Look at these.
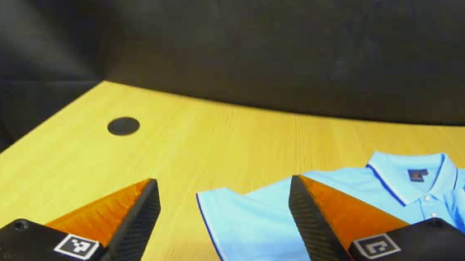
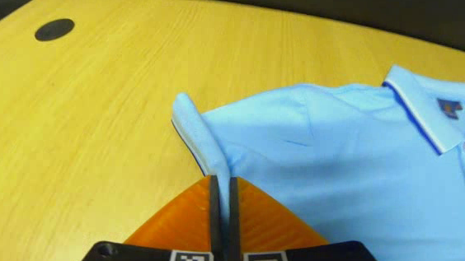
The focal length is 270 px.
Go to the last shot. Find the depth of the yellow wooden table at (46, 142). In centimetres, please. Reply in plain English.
About 16.1 centimetres from the camera.
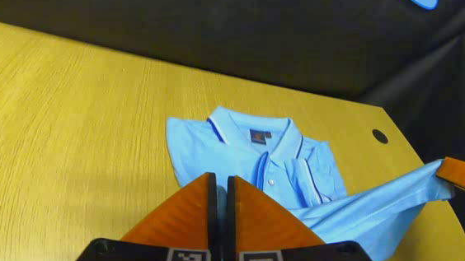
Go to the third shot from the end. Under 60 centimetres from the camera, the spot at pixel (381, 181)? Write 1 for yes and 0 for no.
1
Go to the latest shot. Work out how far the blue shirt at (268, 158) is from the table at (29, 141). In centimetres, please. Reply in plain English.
Best guess: 30.6 centimetres.
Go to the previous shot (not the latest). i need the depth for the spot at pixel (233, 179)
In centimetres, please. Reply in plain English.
It's about 14.5 centimetres away.
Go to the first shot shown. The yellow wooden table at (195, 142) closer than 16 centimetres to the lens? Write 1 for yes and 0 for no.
0
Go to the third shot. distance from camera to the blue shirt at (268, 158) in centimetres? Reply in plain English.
35.9 centimetres, roughly.
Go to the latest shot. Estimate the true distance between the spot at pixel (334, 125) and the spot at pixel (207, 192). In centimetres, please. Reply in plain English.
Approximately 43.8 centimetres.
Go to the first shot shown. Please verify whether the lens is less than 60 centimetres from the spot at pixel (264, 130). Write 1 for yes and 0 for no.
1
